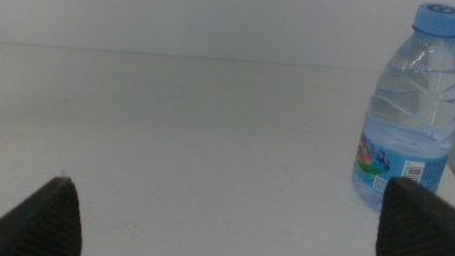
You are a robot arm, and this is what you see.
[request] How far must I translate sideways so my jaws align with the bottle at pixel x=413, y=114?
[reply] It comes to 0.144 m right.
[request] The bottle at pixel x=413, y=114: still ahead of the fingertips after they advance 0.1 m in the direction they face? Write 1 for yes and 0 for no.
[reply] 1
